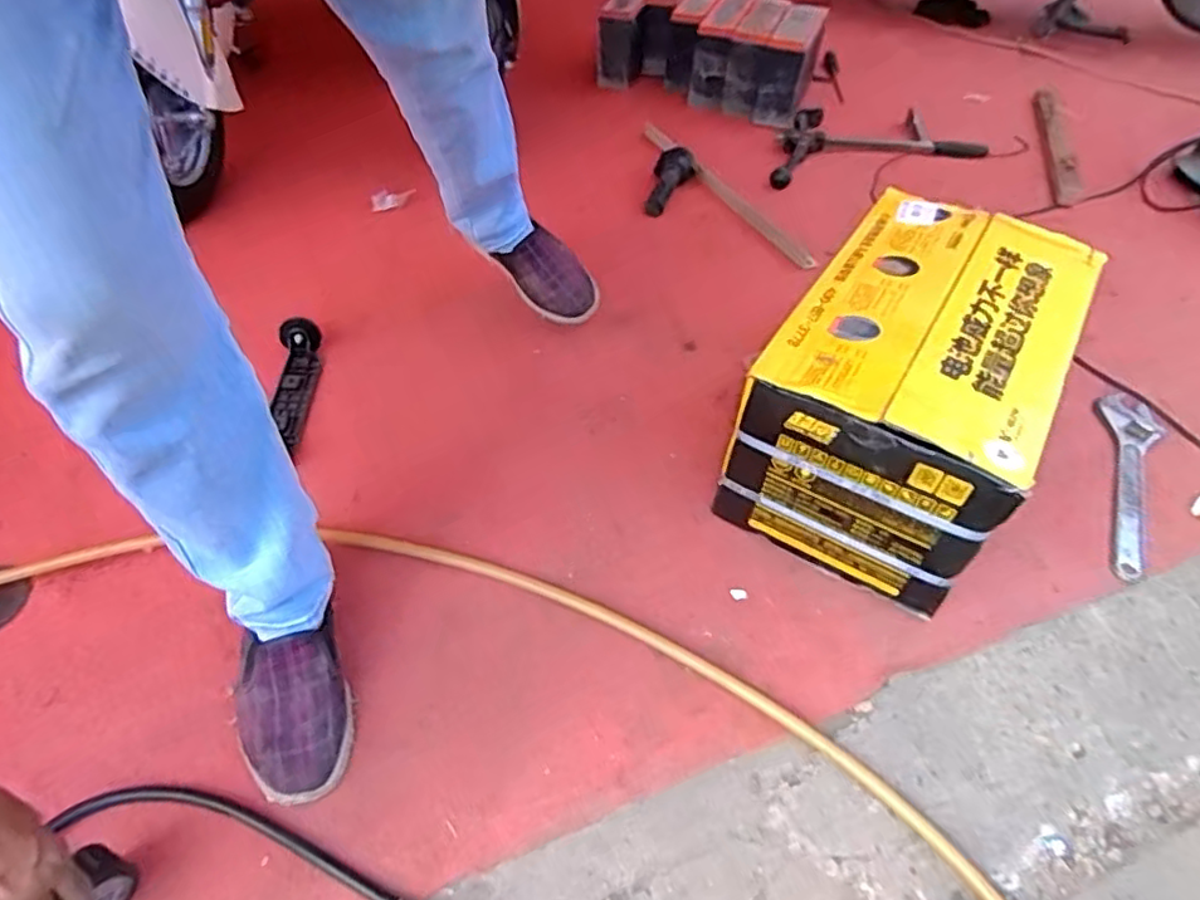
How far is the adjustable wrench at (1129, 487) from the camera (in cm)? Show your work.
Opposite edges: (1118, 392), (1138, 580)
Actual span parallel to the image plane ≈ 21.5 cm
Span in the image = sqrt((1138 - 1118)^2 + (580 - 392)^2) = 189 px
Focal length ≈ 730 px
Depth = focal length * actual span / span in the image = 730 * 21.5 / 189 = 83.0 cm
